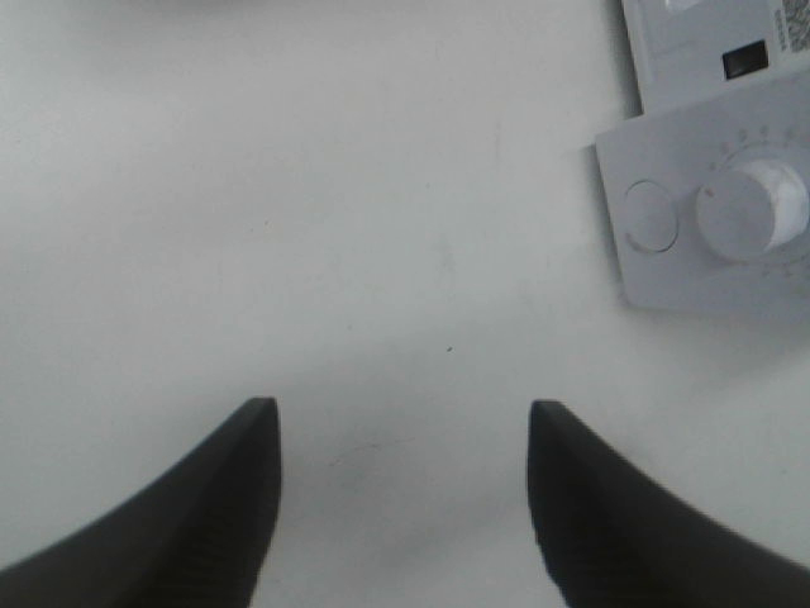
The round button at (651, 221) sideways from the fingers: how far in centimeters? Return JSON. Count right as positive. -> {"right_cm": 12.7}
Along the line the hand is pointing, how far ahead of the fingertips does the round button at (651, 221) lie in centimeters? Return JSON. -> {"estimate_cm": 20.2}
